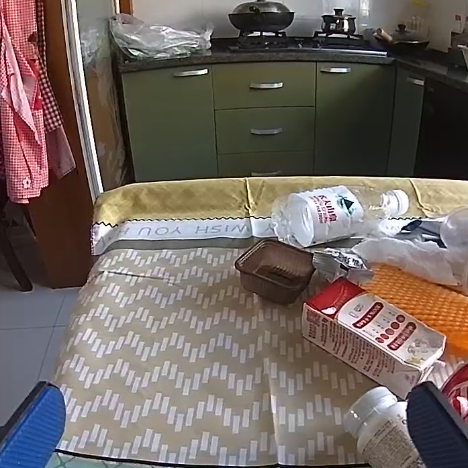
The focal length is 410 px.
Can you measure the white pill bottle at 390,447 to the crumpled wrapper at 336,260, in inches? 7.2
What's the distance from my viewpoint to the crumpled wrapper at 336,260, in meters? 0.363
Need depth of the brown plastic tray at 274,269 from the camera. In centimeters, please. 39.7
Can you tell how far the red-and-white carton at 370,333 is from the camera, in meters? 0.308
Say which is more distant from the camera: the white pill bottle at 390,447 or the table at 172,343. table
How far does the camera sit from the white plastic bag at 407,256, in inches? 15.3
